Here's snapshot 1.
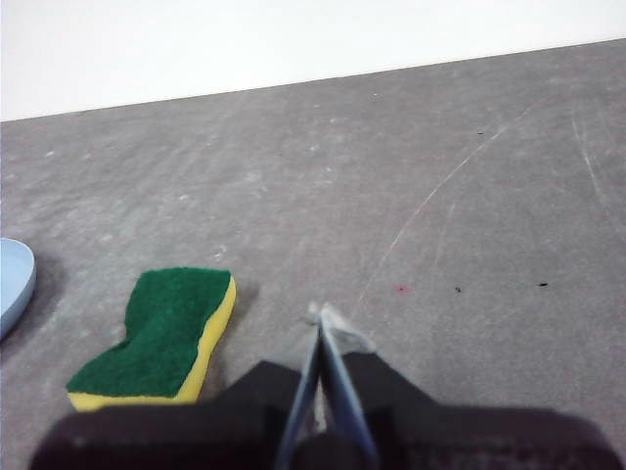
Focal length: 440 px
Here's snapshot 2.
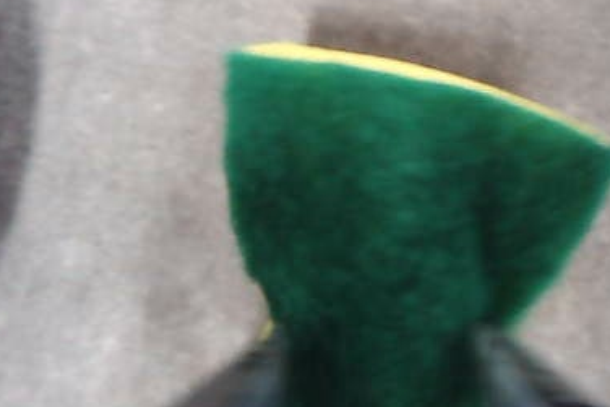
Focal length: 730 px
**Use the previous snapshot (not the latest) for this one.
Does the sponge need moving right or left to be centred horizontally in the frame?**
Right.

